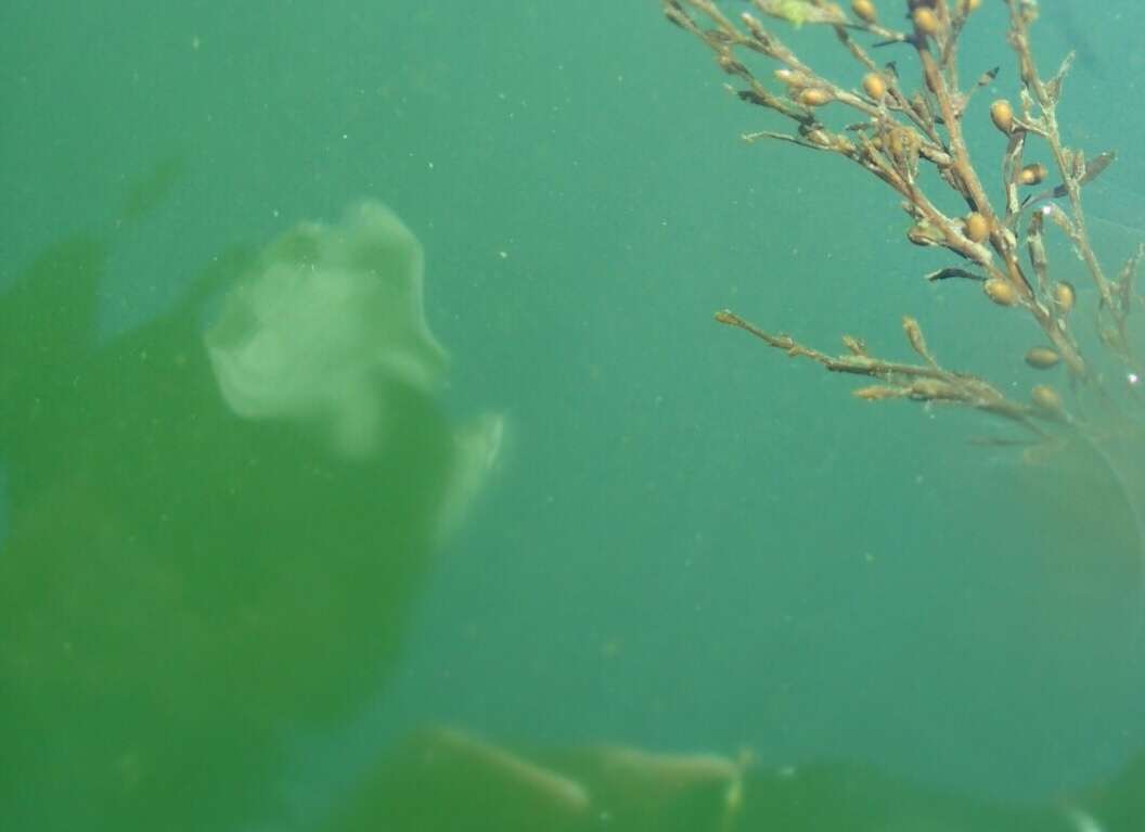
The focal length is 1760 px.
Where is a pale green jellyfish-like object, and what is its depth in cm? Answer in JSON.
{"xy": [329, 328], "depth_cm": 81.5}
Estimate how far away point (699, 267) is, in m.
0.798
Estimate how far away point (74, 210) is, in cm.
81.7
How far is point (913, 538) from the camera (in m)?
0.776
